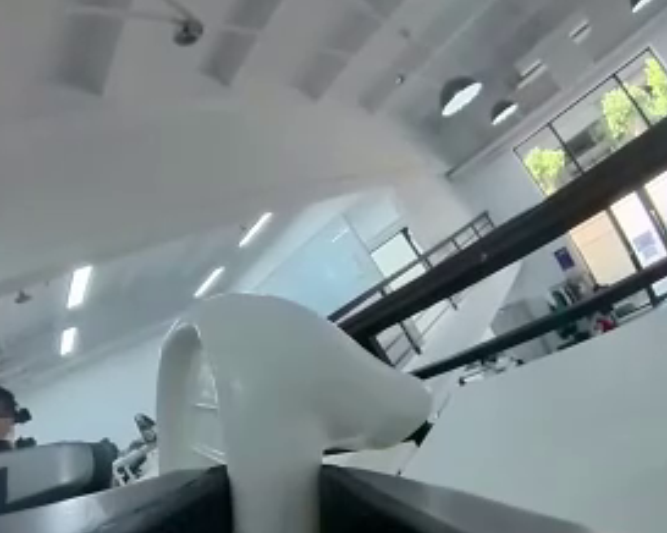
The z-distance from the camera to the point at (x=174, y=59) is 3.2m.
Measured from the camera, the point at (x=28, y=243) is 2.0m away.
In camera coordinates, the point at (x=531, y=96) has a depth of 6.2m.
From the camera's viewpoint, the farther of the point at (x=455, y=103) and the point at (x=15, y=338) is the point at (x=15, y=338).
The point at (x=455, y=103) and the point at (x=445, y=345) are 2.8m apart.
